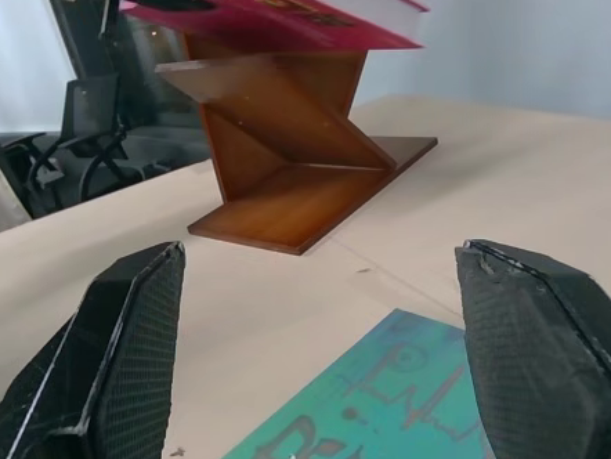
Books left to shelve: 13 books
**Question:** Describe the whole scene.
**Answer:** A brown wooden stand with angled panels sits on a pale tabletop, with a bright pink book-like item at its top. A flat teal item with a heartbeat-style line lies in front, between two dark gripper fingers. Dark office-style chairs are visible in the background on the left.

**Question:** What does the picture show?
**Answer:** A gripper's two dark fingers reach over a pale table holding a brown wooden stand with a pink item on top and a flat teal item nearby.

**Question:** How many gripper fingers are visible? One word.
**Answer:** Two

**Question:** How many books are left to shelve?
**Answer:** 13 books

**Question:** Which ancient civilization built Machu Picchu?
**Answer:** The Inca civilization built Machu Picchu.

**Question:** depth from camera for the surface at (368, 179)
Measure in meters. A rough figure will do. Reply in plain English.
**Answer:** About 0.63 m from the camera.

